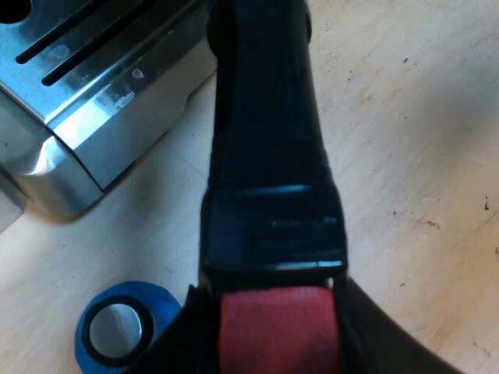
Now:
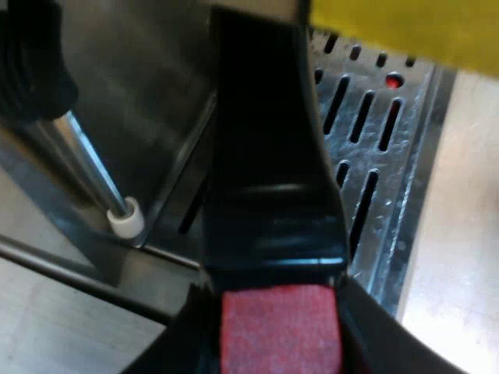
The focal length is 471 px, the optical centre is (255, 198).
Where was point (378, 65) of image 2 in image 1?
out of view
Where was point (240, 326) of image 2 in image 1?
moved
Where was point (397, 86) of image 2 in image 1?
out of view
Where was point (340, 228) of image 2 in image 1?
on the gripper
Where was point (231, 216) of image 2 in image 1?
moved
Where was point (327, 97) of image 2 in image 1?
out of view
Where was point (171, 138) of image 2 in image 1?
out of view
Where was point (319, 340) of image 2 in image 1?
moved
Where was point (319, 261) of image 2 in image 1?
moved
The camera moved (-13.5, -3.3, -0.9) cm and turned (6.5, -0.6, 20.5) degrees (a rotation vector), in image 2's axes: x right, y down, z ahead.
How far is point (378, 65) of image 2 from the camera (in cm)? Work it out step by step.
In image 1: out of view, so can't triangulate
Depth ≈ 28.6 cm
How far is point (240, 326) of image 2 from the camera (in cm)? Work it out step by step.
In image 1: it moved, so can't triangulate
Depth ≈ 7.9 cm
